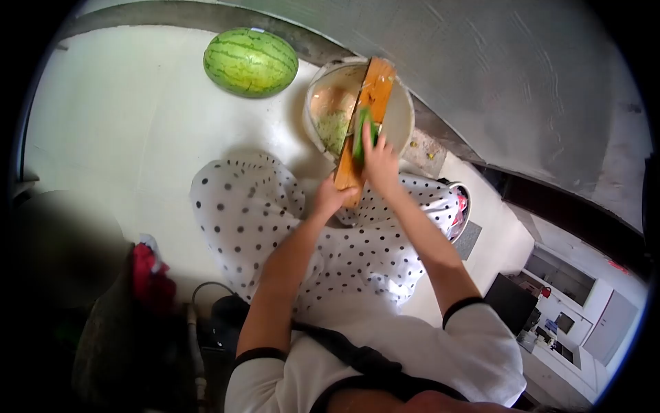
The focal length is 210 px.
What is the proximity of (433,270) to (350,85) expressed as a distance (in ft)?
2.066

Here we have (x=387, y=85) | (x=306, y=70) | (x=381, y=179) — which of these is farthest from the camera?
(x=306, y=70)

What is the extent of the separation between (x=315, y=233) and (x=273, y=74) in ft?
1.309

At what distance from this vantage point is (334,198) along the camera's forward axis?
0.452m

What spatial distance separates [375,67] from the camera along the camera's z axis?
0.427 metres

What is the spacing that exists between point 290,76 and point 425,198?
0.480m

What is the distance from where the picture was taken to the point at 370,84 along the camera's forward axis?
1.428 feet

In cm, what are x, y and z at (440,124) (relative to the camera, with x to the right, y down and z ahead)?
(39.3, -31.0, 67.9)

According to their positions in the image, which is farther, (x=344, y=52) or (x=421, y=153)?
(x=421, y=153)

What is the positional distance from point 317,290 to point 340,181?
0.812 feet

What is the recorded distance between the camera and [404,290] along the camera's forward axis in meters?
0.493

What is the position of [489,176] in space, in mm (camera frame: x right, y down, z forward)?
(1038, -210, 1142)

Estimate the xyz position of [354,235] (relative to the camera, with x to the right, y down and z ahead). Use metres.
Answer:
(0.043, 0.065, 0.484)

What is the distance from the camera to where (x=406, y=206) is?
369mm

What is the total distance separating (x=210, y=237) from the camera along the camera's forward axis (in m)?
0.289

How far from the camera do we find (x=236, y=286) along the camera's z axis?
34.0 centimetres

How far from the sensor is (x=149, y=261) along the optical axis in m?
0.553

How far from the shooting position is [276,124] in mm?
640

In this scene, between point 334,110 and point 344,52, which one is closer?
point 344,52

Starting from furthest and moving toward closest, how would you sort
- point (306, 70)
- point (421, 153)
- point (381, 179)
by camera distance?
1. point (421, 153)
2. point (306, 70)
3. point (381, 179)

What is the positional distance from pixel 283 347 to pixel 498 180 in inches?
64.25

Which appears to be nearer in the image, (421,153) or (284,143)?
(284,143)

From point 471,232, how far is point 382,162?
1.248m
